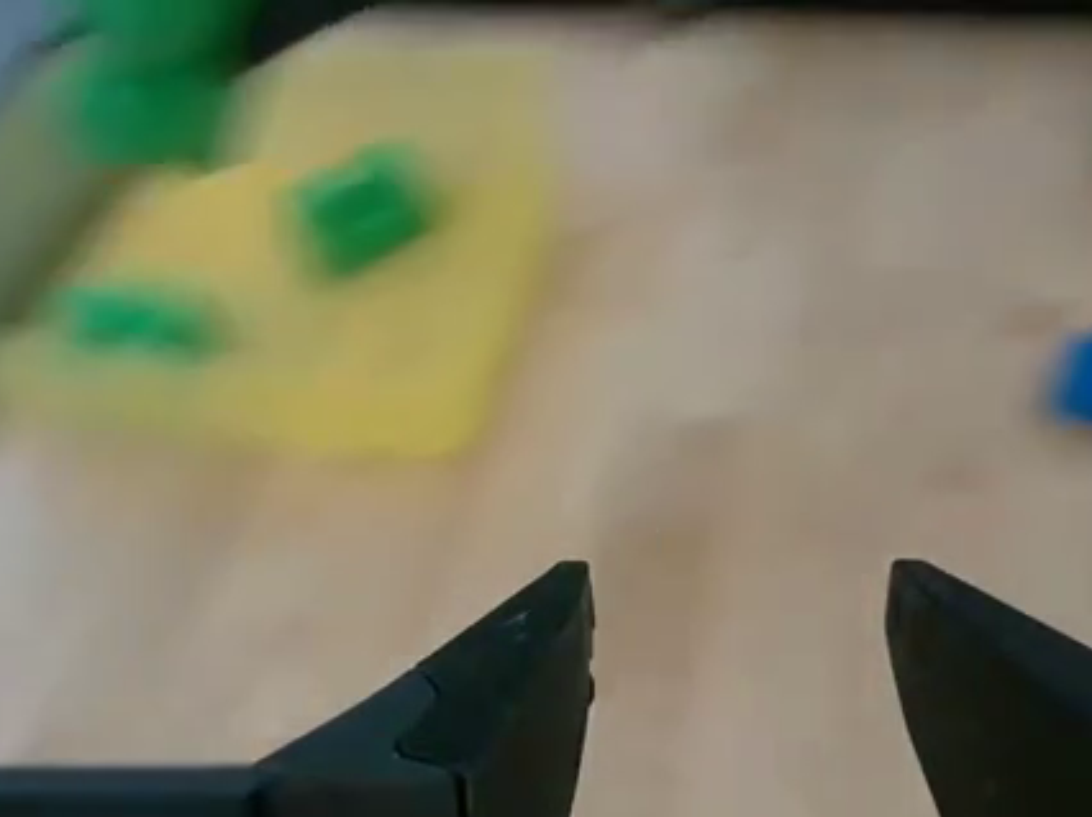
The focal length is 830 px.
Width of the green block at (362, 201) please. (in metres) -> 0.058
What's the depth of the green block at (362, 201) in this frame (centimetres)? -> 37.8
